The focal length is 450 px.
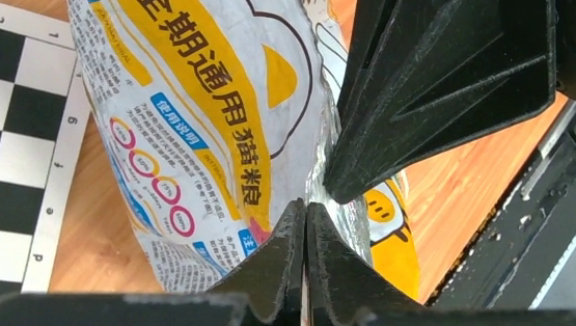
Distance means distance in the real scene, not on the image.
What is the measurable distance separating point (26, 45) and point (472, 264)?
0.484 m

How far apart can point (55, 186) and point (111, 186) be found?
4.1 centimetres

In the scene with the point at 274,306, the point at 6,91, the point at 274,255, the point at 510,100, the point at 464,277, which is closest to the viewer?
the point at 274,306

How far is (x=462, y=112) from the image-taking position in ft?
0.479

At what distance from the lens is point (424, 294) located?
48.3cm

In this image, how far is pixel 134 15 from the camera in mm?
194

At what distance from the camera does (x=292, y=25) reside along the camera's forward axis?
0.156 metres

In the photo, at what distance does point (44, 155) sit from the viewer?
35.7 cm

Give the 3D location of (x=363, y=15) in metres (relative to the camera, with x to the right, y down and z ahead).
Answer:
(0.022, -0.044, 0.131)

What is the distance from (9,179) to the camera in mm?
349

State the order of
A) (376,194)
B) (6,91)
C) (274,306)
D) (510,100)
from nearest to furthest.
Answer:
1. (274,306)
2. (510,100)
3. (376,194)
4. (6,91)

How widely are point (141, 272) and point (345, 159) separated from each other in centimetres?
29.7

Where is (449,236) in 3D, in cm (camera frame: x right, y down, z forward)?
(18.1, 8.2, 49.2)

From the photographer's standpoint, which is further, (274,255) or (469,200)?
(469,200)

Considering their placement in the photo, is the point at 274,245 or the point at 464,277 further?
the point at 464,277

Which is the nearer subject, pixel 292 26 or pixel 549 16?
pixel 549 16

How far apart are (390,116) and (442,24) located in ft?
0.110

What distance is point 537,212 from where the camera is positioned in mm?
534

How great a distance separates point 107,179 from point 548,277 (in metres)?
0.517

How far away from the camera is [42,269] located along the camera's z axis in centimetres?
35.9

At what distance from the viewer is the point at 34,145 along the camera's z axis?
1.162 ft

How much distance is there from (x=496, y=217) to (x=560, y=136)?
0.467 feet

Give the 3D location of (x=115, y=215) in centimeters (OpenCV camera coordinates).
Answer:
(-14.1, 4.3, 37.7)
